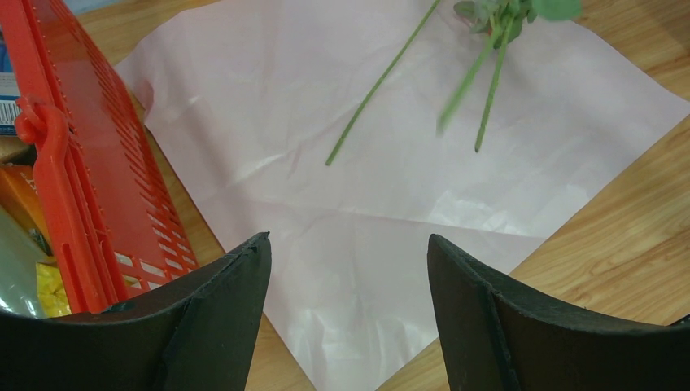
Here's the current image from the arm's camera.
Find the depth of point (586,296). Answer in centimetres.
It's roughly 36.0 centimetres from the lens.
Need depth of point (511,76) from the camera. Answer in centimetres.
Roughly 45.7 centimetres.
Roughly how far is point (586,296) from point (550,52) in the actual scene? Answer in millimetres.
Roughly 319 millimetres.
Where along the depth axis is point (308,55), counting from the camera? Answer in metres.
It's roughly 0.477 metres from the lens.
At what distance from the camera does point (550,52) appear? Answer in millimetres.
That's 469 millimetres.
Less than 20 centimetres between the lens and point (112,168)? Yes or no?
no
